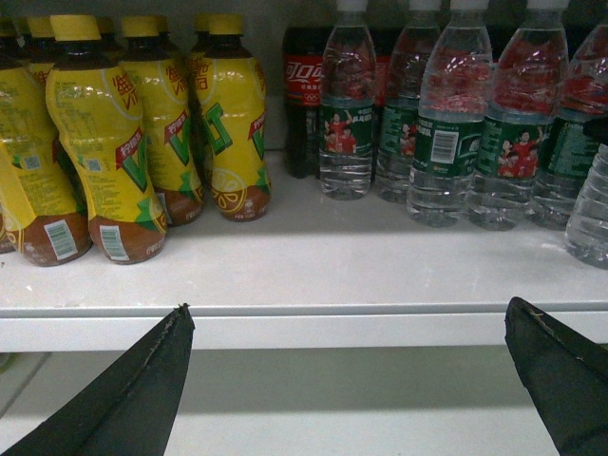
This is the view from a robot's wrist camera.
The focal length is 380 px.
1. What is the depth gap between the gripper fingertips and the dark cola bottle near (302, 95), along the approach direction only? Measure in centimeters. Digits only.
41.2
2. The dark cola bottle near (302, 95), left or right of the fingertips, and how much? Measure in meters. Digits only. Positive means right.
-0.017
